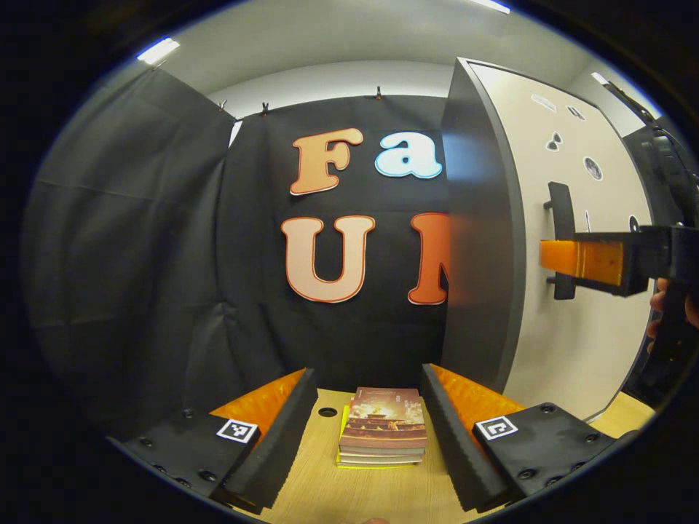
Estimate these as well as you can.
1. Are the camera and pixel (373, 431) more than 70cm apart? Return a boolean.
False
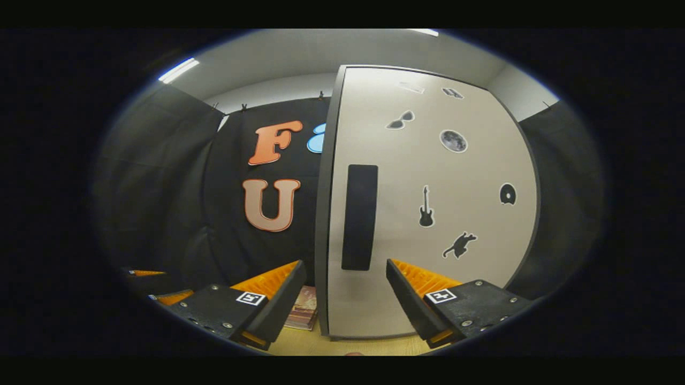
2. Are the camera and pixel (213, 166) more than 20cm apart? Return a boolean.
True
